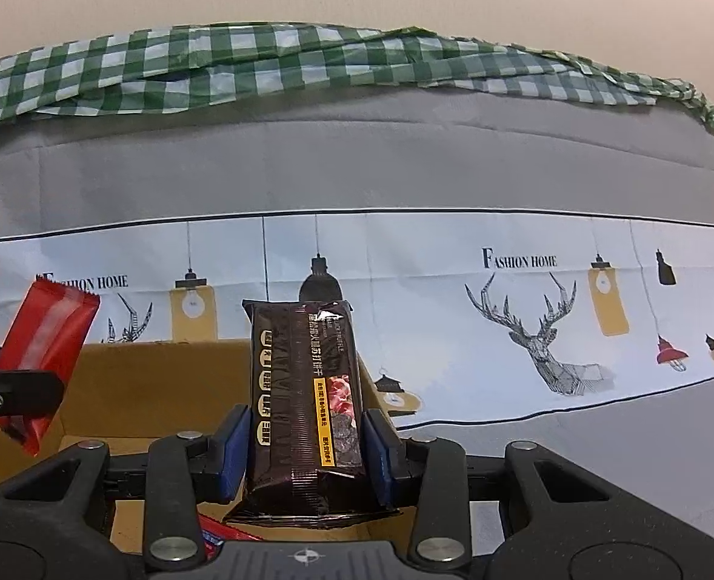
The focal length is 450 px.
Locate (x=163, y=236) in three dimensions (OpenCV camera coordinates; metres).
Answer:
(-0.249, -0.072, 0.549)

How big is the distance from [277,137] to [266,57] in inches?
4.65

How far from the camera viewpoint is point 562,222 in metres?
0.660

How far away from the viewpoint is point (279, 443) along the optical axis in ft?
0.404

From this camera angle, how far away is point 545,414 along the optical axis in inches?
19.28

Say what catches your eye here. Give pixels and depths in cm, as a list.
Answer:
- dark brown wrapped biscuit pack (307, 408): 13.5 cm
- cardboard box (166, 372): 35.4 cm

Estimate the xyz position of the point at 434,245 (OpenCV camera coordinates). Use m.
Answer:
(0.108, -0.062, 0.620)

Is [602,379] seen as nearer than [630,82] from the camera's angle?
Yes

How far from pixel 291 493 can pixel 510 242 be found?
593 mm

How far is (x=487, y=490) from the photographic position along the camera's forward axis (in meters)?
0.088

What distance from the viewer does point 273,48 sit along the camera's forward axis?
0.555 metres

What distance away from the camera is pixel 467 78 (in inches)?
24.19

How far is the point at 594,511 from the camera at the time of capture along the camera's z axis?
6.1 centimetres

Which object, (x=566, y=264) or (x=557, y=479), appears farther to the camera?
(x=566, y=264)

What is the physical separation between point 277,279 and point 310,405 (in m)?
0.453

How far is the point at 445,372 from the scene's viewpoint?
0.550 meters

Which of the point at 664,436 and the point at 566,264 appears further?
the point at 566,264

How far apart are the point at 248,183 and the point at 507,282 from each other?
1.254 feet
